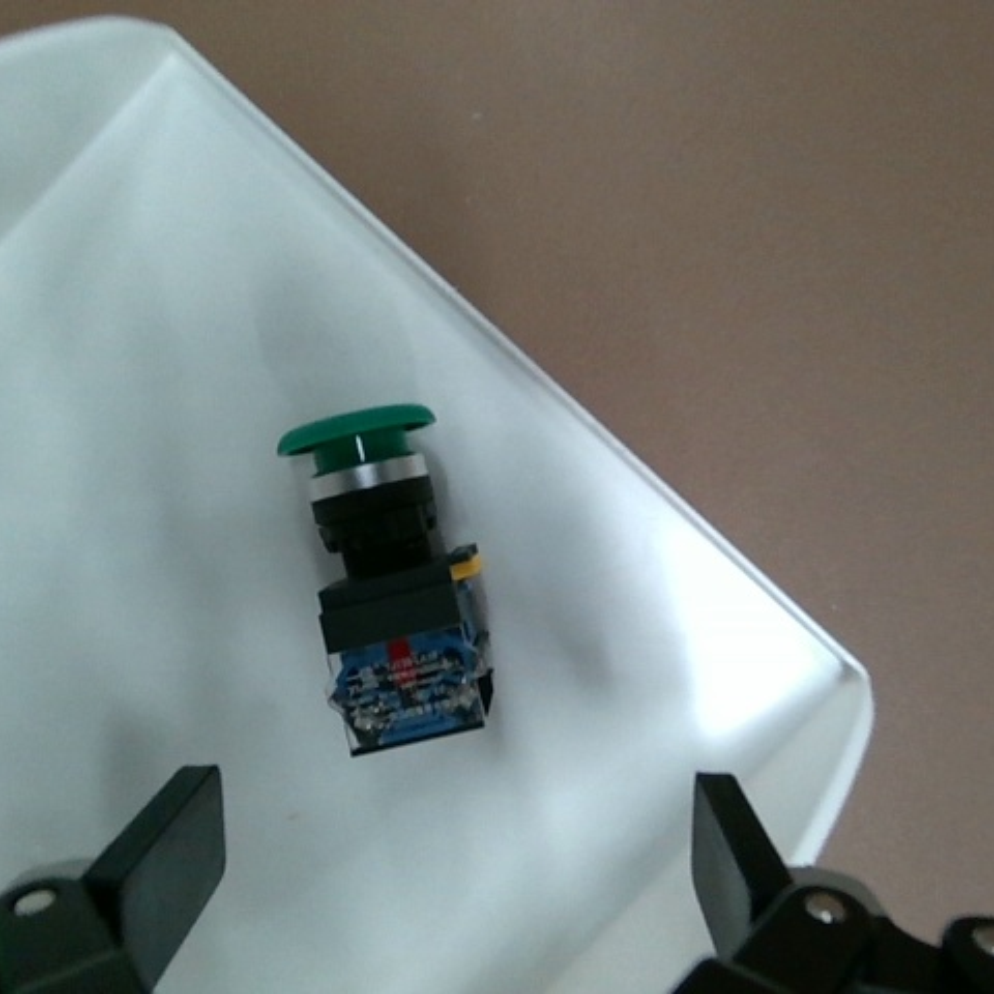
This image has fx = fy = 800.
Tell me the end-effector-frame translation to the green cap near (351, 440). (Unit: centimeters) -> Go 2.8 cm left, 7.1 cm up and 3.4 cm forward.
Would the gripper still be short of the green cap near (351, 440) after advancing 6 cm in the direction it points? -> no
